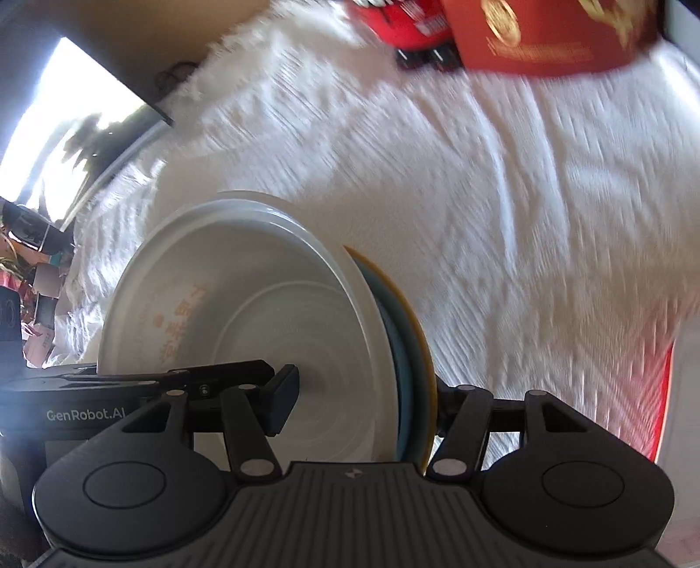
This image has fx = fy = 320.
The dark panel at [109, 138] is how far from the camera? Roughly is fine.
385 mm
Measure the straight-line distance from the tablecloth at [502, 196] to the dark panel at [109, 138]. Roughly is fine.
577 mm
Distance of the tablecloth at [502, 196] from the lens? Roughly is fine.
226 mm
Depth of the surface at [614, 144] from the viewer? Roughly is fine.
183 mm
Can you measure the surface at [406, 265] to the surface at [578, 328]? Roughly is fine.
138 mm
